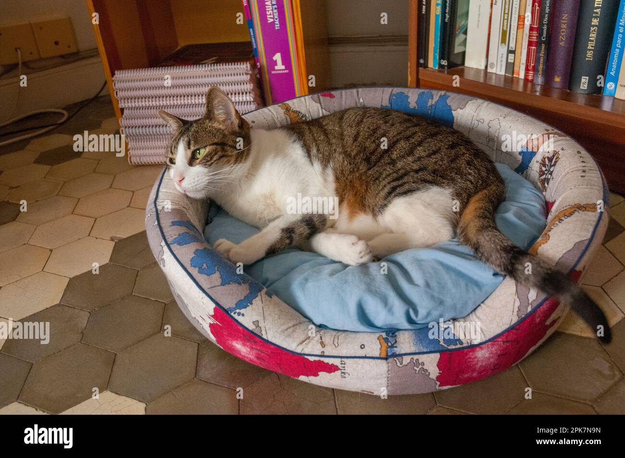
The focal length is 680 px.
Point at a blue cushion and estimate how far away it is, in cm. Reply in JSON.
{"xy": [402, 278], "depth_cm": 79.7}
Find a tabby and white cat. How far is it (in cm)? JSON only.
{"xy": [361, 187], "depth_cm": 92.7}
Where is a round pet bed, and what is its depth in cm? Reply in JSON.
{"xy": [389, 350], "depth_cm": 73.1}
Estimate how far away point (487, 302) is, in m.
0.763
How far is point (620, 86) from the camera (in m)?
1.000
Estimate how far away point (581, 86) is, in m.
1.032
